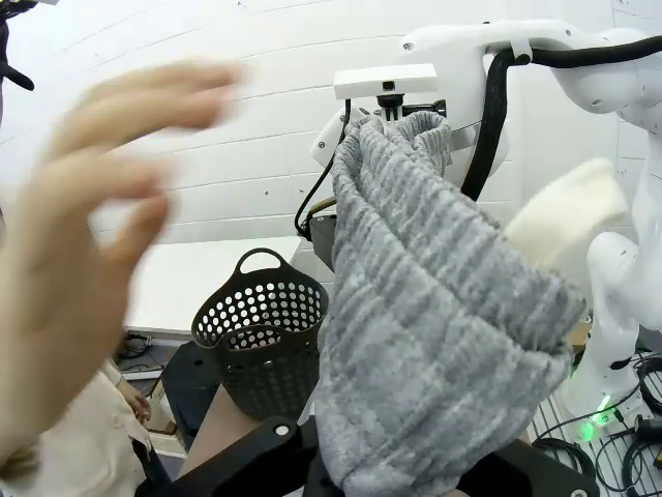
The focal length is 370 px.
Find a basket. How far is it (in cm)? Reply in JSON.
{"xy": [259, 323], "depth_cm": 78.8}
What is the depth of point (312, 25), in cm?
140.7
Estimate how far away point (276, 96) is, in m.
1.545
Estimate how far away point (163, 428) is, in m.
1.488
